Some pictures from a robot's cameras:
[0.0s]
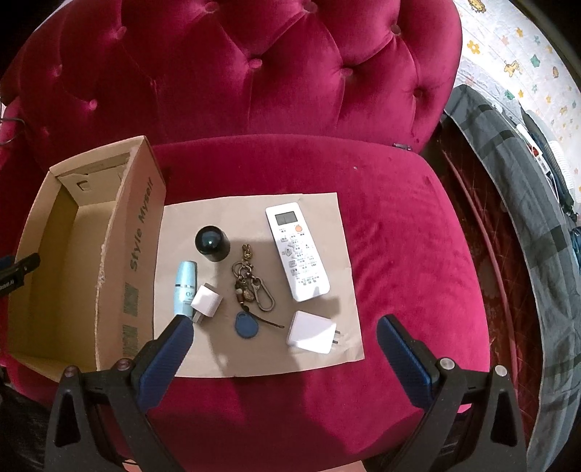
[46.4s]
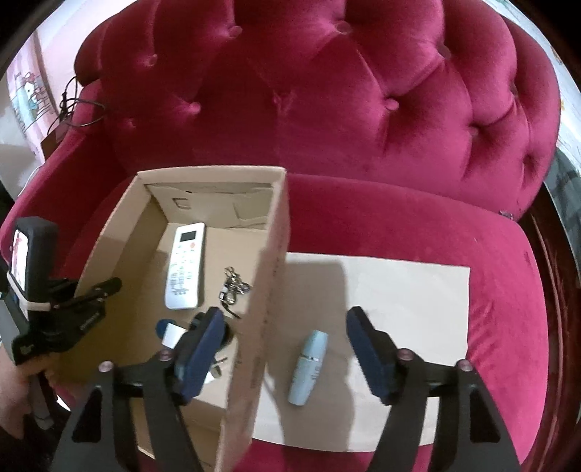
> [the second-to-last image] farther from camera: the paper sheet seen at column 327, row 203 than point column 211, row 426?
yes
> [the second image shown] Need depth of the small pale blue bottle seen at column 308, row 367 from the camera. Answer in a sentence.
In camera coordinates, the small pale blue bottle seen at column 308, row 367 has a depth of 209 millimetres.
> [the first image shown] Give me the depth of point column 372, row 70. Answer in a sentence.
Seen from the camera, point column 372, row 70 lies at a depth of 302 millimetres.
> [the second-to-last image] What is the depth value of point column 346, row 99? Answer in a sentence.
In camera coordinates, point column 346, row 99 has a depth of 357 millimetres.
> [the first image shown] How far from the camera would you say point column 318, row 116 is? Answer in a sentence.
The range from the camera to point column 318, row 116 is 383 millimetres.
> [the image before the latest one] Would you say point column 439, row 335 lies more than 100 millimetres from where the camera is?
yes
